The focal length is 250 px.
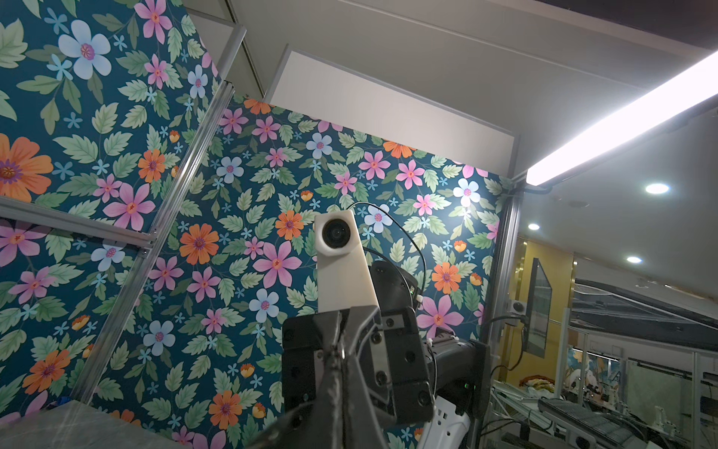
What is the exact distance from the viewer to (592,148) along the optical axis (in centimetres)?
54.6

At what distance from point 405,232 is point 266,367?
0.544m

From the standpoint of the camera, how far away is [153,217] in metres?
0.745

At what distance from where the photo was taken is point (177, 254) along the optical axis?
76.4 centimetres

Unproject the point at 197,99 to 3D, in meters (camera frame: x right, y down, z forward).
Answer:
(-0.457, -0.373, 0.781)

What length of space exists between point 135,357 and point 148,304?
135 millimetres

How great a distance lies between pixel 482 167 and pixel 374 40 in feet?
4.305

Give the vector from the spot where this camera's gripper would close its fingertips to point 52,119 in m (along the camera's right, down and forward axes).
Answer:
(-0.530, -0.236, 0.361)

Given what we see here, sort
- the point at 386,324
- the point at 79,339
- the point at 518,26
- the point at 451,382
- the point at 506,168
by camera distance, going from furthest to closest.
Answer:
1. the point at 518,26
2. the point at 506,168
3. the point at 79,339
4. the point at 451,382
5. the point at 386,324

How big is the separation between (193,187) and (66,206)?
1.034ft

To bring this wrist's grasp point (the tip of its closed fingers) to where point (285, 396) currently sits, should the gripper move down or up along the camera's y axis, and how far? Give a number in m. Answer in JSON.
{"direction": "down", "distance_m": 0.060}

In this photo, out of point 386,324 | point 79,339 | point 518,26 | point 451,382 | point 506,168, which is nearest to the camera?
point 386,324

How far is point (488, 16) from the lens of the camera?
4.666 ft

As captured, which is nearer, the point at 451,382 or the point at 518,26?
the point at 451,382

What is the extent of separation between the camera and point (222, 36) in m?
1.005

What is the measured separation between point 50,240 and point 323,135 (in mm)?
703

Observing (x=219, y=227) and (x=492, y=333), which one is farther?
(x=219, y=227)

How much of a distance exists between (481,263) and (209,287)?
0.825m

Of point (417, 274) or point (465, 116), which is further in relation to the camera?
point (465, 116)

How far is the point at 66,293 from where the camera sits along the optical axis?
1.865ft

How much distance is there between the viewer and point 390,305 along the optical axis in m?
0.255

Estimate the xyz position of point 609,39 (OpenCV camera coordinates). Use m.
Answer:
(1.437, -0.951, 1.362)

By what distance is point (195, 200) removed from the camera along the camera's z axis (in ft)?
2.626

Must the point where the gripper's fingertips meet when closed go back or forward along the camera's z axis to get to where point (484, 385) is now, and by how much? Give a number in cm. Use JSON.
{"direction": "forward", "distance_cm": 33.5}

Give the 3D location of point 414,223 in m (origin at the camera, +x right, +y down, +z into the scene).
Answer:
(0.219, -0.012, 0.794)

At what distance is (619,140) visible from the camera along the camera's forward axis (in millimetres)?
496

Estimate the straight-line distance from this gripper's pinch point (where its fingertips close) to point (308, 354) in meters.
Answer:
0.096
